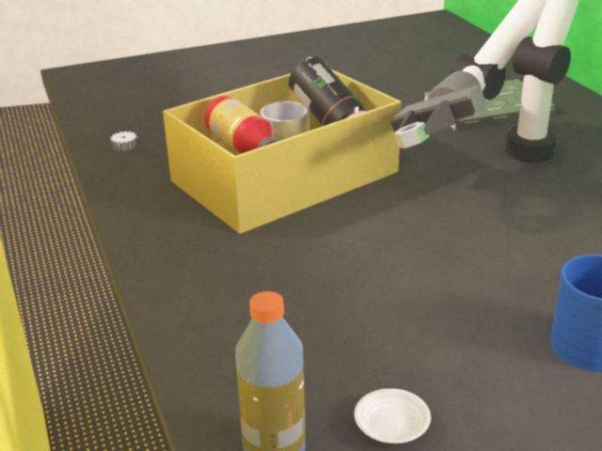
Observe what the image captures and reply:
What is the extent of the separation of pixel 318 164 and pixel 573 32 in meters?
0.693

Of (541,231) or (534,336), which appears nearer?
(534,336)

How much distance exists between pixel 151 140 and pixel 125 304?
474 mm

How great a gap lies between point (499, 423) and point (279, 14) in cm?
325.3

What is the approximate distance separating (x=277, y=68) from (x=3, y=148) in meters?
2.137

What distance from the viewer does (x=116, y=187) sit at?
1327 millimetres

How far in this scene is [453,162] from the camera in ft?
4.512

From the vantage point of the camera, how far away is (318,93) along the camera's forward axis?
1.286m

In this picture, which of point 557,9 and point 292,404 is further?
point 557,9

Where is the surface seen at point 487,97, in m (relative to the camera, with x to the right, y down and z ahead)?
(0.297, -0.204, 1.351)

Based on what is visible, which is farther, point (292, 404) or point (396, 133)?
point (396, 133)

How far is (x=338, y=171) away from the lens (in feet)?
4.166

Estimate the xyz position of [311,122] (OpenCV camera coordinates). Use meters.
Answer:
(0.019, -0.177, 1.463)

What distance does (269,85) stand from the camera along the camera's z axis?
4.508 feet

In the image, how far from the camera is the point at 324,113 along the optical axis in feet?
4.202

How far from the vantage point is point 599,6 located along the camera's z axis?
1.545 meters

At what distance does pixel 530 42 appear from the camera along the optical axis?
130.4 centimetres
